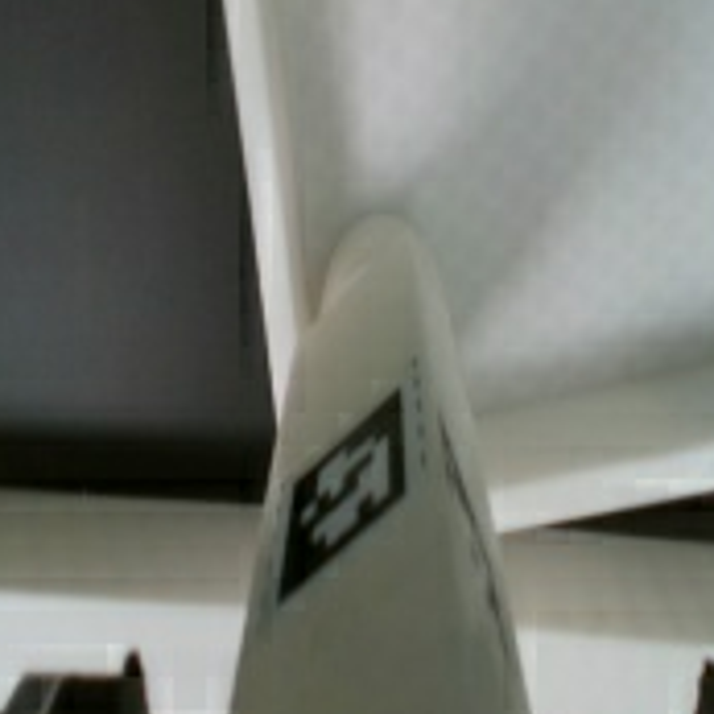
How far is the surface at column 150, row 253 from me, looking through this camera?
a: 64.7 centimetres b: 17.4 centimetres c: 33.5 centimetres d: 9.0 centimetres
b
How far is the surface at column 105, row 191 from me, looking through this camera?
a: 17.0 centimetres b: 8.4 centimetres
a
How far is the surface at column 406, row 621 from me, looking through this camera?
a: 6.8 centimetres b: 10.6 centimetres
a
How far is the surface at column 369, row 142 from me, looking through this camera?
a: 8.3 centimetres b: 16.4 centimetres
b
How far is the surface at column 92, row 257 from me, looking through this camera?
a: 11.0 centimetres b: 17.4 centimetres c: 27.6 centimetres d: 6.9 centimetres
b
